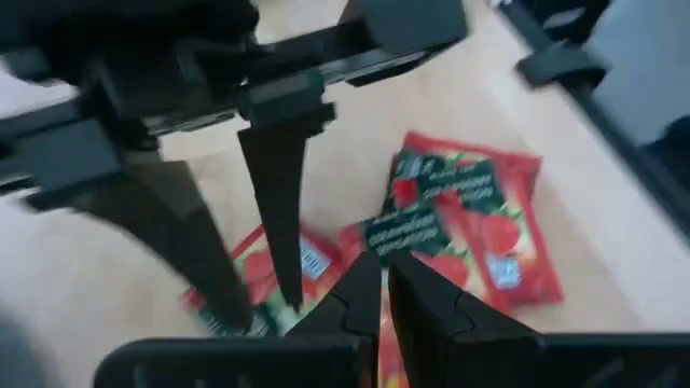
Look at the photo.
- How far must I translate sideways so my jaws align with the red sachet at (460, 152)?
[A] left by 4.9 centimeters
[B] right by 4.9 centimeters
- B
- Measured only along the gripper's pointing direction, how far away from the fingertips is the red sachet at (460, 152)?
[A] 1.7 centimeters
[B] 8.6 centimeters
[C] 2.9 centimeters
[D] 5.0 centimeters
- B
